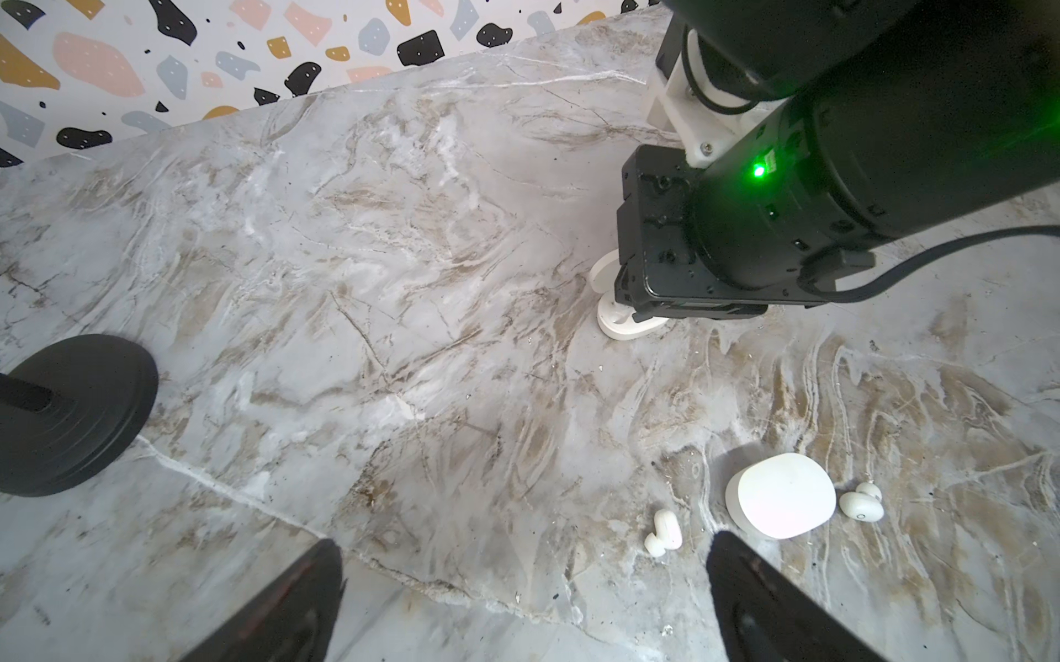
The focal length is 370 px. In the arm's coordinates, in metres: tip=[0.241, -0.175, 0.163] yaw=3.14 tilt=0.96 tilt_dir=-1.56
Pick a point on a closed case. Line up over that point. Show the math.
Closed case: at (779, 495)
Going straight down, the gripper lands at: (524, 564)
Offset right in the image ≈ 0.153 m
Offset up in the image ≈ 0.032 m
Image right, in the arm's axes = (cos(yaw), sin(yaw)) = (cos(3.14), sin(3.14)) = (-1.000, 0.002)
Image up, in the arm's axes = (-sin(yaw), cos(yaw)) = (-0.002, -1.000)
Move = offset right × image right + offset up × image up = 0.153 × (-1.000, 0.002) + 0.032 × (-0.002, -1.000) = (-0.153, -0.032) m
Target = tip + move = (0.241, -0.175) + (-0.153, -0.032) = (0.088, -0.207) m
Distance to move = √((-0.153)² + (-0.032)²) = 0.156 m
Lined up before the move (within 0.02 m)? 0.156 ≥ 0.02, so no
